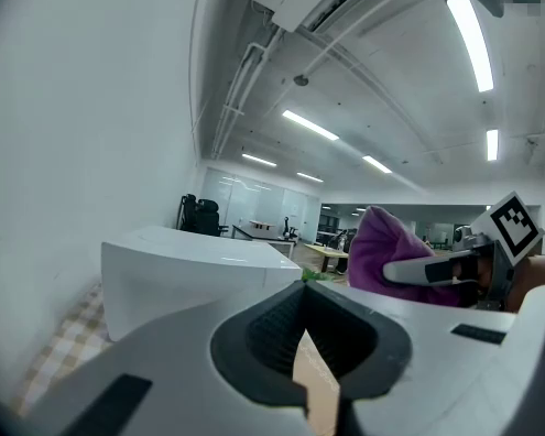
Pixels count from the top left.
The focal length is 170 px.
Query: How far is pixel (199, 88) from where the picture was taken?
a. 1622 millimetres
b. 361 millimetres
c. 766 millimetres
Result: a
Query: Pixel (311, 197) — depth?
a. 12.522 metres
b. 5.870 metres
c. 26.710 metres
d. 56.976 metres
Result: b
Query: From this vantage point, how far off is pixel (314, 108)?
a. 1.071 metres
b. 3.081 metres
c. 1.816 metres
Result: b
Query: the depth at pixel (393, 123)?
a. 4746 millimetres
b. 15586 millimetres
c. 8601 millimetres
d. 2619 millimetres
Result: d
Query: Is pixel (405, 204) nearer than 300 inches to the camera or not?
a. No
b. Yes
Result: b
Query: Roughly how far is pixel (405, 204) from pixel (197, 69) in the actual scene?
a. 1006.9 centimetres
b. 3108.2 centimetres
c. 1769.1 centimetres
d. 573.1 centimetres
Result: d
